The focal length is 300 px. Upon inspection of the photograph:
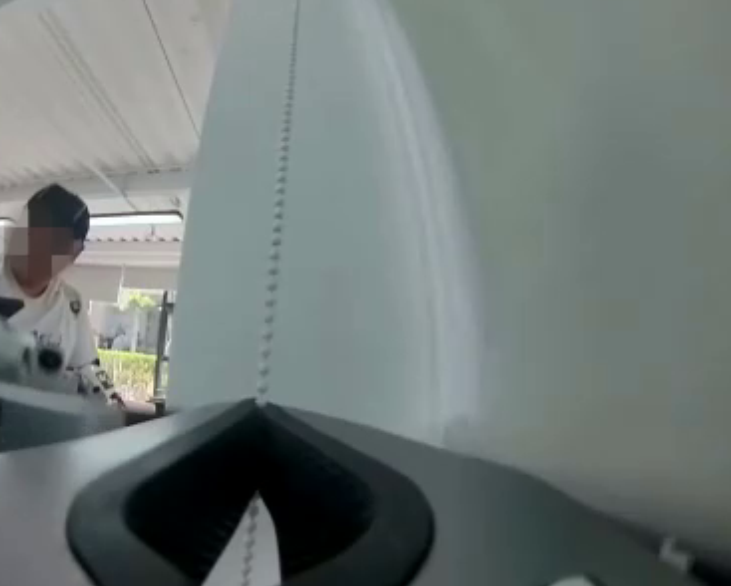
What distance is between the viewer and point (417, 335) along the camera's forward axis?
0.640 ft

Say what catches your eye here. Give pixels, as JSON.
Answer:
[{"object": "chain", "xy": [277, 216]}]

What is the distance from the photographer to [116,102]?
55.20 inches

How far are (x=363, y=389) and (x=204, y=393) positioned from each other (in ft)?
0.311

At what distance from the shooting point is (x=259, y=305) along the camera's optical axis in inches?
6.99

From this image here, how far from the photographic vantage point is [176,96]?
1.541 metres

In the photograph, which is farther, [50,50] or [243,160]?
[50,50]

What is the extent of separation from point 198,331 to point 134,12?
1.978 meters

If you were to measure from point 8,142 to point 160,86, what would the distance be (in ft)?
6.152

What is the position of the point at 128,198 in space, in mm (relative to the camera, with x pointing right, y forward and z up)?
(-2372, 2322, 970)

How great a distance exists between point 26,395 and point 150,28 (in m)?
2.054

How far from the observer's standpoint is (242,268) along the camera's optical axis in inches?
7.08

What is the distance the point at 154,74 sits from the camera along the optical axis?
1.309m

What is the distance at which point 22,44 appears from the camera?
65.2 cm

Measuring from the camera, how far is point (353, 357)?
0.181 meters

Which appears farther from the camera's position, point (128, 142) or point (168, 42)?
point (128, 142)

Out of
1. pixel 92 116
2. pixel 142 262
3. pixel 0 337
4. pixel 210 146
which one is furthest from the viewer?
pixel 142 262

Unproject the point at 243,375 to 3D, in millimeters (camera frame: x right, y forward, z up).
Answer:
(-69, 167, -51)
